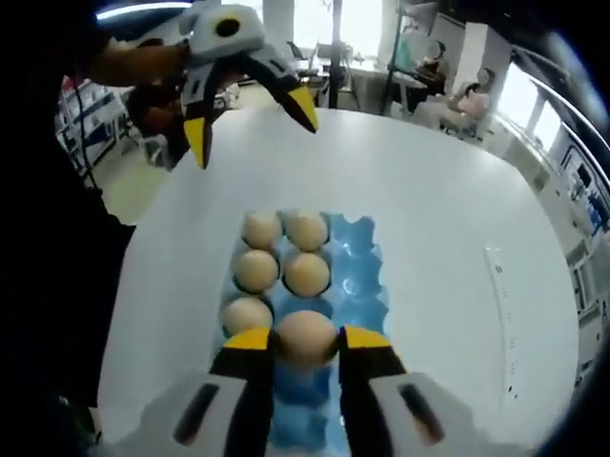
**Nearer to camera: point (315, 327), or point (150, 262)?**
point (315, 327)

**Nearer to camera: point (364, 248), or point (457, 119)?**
point (364, 248)

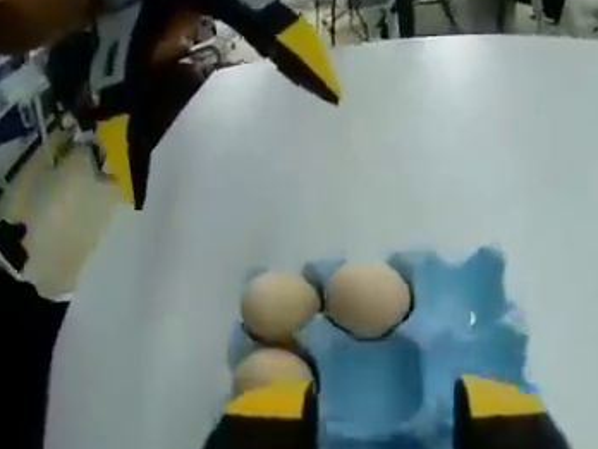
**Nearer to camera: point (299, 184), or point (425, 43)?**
point (299, 184)

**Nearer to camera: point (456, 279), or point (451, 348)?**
point (451, 348)

